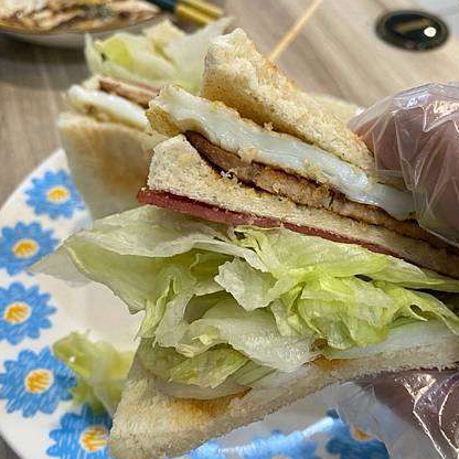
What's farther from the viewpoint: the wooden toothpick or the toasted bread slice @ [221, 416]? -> the wooden toothpick
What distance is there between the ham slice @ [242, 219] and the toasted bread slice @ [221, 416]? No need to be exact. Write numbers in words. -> five centimetres
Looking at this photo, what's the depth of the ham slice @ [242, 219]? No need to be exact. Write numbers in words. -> twenty-six centimetres
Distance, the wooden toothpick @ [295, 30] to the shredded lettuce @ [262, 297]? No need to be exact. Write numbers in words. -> twenty centimetres
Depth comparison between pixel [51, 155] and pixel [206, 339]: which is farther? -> pixel [51, 155]
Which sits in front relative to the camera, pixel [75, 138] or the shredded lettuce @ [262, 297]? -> the shredded lettuce @ [262, 297]
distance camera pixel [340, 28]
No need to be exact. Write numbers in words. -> forty-eight centimetres
